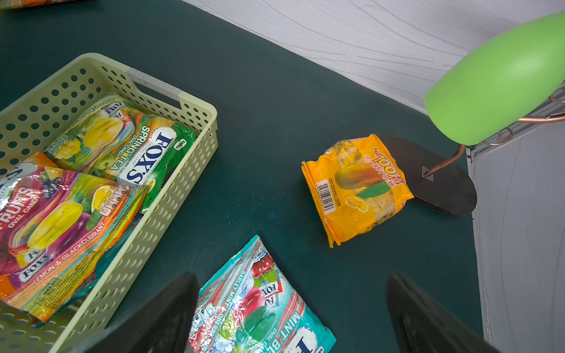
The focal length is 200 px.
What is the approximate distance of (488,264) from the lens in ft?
1.413

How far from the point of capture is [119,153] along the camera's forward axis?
0.284 meters

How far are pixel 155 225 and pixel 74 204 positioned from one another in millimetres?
89

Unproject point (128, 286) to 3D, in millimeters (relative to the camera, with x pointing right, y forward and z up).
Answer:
(-202, 249, -134)

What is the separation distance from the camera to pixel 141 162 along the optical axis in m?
0.283

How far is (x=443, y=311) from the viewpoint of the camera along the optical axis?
62mm

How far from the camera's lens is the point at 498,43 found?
0.612 ft

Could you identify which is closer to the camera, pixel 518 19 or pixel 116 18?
pixel 518 19

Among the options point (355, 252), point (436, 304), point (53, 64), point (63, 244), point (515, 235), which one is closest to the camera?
point (436, 304)

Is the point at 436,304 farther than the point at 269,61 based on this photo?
No

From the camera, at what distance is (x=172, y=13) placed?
0.494 m

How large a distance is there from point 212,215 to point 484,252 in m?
0.581

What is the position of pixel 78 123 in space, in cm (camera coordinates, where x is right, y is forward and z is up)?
(-31.0, 29.1, 6.7)

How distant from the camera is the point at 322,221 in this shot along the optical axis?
30.7 centimetres

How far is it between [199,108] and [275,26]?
1.102ft

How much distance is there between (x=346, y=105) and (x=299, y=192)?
0.837 ft

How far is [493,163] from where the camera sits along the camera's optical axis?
51.2cm

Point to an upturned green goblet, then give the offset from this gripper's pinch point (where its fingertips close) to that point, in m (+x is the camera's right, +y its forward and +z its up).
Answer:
(501, 79), offset (0.196, 0.087, 0.131)
